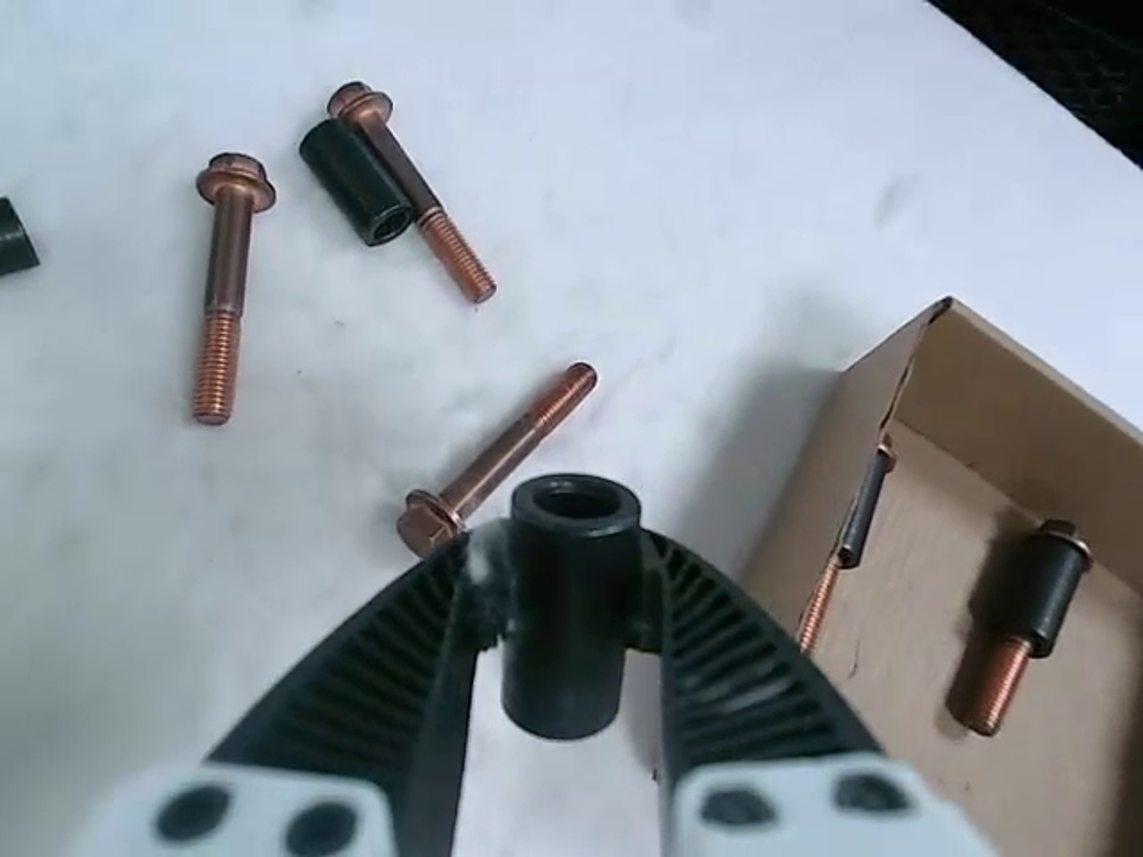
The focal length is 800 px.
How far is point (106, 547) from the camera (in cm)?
18.9
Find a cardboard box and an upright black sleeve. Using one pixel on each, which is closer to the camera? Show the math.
Cardboard box: pixel (929, 386), depth ≈ 25.2 cm
Upright black sleeve: pixel (572, 597), depth ≈ 11.5 cm
Compare the depths: 11.5 < 25.2
Closer to the camera: upright black sleeve
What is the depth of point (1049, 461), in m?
0.252
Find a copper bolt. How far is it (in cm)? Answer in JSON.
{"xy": [497, 457], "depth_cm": 21.9}
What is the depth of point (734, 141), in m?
0.315
